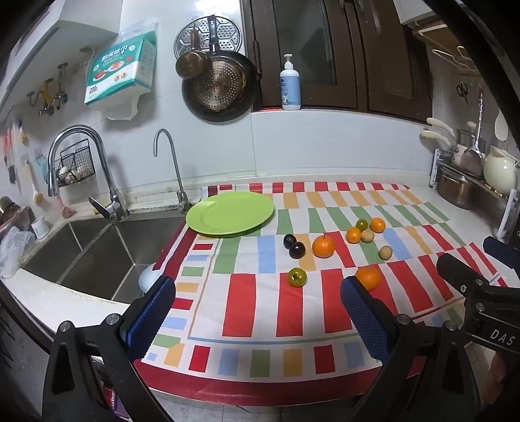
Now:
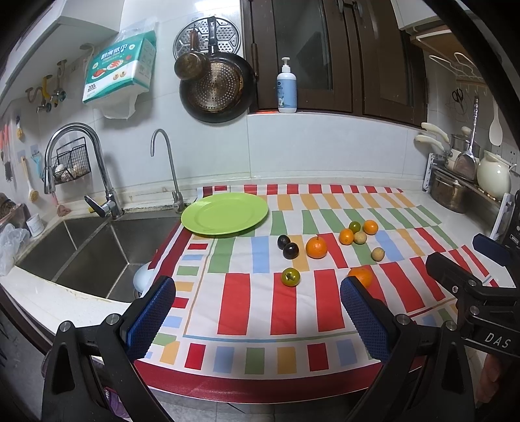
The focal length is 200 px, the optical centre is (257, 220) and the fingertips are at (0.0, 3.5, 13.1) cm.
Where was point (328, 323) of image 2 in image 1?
[335, 324]
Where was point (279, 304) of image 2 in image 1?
[284, 305]
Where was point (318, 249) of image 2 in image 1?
[325, 248]
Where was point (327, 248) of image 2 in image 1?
[334, 247]
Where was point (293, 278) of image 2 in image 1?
[300, 278]
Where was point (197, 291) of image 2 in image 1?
[202, 292]
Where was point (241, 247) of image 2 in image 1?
[247, 246]
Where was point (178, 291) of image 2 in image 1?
[181, 292]
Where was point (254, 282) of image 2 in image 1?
[260, 283]
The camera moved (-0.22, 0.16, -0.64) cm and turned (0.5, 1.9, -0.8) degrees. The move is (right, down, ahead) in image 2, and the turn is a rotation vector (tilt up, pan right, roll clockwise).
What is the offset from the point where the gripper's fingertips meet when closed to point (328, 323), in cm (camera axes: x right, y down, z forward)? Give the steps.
Match in image 1: (335, 324)
Lens distortion: too large to triangulate
Depth ≈ 23.1 cm
Right of the camera ≈ 9.5 cm
Down from the camera ≈ 13.8 cm
Offset = (right, down, depth) - fingertips = (9.5, 13.8, 23.1) - (0.0, 3.5, 13.1) = (9.5, 10.3, 10.0) cm
Would closing now pinch that exact spot? no
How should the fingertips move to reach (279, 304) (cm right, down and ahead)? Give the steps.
Match in image 1: (284, 305)
Lens distortion: small
With the camera's turn undone = (284, 305) rotated by (-0.5, -1.9, 0.8) degrees = (276, 307)
Shift in x = 276 - 279 = -3 px, too small to triangulate
Depth ≈ 26.7 cm
Right of the camera ≈ 3.0 cm
Down from the camera ≈ 12.1 cm
Offset = (right, down, depth) - fingertips = (3.0, 12.1, 26.7) - (0.0, 3.5, 13.1) = (3.0, 8.6, 13.6) cm
Would closing now pinch that exact spot? no
